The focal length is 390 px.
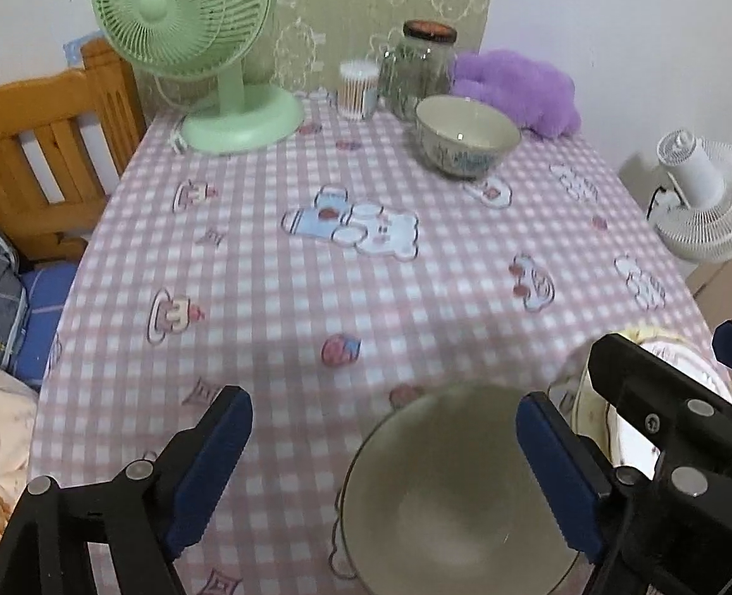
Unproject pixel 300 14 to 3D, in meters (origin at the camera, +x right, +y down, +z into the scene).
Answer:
(-0.099, -0.404, 0.444)

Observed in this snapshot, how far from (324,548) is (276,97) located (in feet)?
1.741

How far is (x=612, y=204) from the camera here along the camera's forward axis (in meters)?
0.448

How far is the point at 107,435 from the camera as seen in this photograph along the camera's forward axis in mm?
235

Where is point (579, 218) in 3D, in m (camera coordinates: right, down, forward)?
(0.262, -0.096, 0.420)

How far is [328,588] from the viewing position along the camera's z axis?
0.645 ft

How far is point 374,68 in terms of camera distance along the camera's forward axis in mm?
450

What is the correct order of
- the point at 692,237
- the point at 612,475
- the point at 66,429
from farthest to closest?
the point at 692,237
the point at 66,429
the point at 612,475

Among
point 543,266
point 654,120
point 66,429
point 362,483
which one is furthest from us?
point 654,120

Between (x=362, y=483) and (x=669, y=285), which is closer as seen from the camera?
(x=362, y=483)

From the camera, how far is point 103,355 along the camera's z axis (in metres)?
0.272

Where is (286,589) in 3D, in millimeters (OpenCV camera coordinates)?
(-53, 187, 194)

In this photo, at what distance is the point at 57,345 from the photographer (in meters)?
0.269

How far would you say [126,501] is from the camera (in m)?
0.065

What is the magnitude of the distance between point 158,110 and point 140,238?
336 mm

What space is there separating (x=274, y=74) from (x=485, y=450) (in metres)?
0.578

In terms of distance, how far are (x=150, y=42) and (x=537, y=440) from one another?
1.414 ft

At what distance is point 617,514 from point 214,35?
415 millimetres

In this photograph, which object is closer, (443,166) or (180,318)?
(180,318)

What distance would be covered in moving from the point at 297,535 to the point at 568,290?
325 mm

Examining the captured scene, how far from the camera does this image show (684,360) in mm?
255

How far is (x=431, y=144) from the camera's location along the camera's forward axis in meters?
0.388

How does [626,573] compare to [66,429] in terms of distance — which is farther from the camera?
[66,429]
